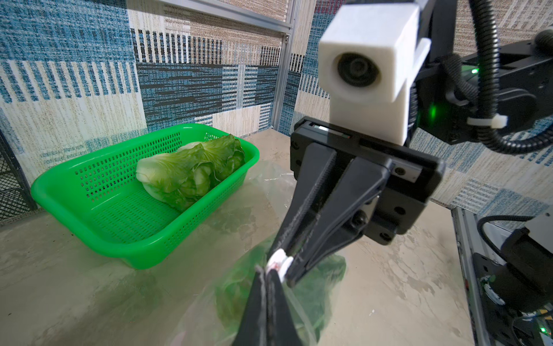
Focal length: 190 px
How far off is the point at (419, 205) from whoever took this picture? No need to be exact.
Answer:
~13 cm
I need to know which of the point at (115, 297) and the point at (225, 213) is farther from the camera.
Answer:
The point at (225, 213)
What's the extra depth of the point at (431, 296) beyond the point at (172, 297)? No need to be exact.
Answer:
~7 cm
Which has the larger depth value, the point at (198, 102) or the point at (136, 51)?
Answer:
The point at (198, 102)
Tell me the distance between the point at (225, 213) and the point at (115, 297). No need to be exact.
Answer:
~22 cm
